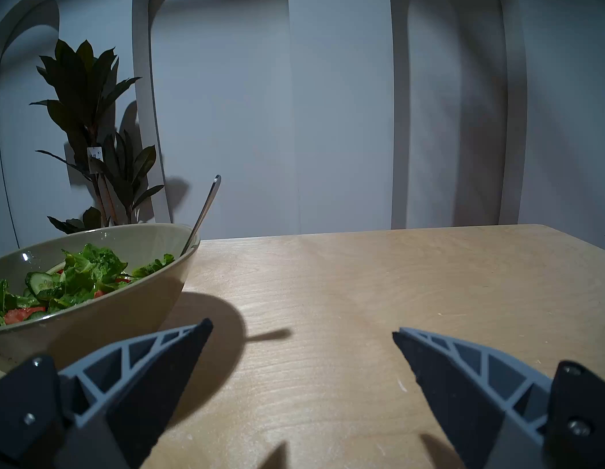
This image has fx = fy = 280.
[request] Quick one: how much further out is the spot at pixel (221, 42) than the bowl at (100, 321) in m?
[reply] 1.31 m
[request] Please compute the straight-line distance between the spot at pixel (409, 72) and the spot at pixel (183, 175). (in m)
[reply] 1.43 m
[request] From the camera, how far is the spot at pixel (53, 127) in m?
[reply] 1.51 m
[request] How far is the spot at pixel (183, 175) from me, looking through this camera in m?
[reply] 1.63 m
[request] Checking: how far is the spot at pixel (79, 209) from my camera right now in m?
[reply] 1.47 m
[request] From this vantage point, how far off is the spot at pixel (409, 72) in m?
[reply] 1.51 m
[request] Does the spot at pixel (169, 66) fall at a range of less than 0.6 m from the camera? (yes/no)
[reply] No
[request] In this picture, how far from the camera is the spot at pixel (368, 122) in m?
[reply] 1.39 m
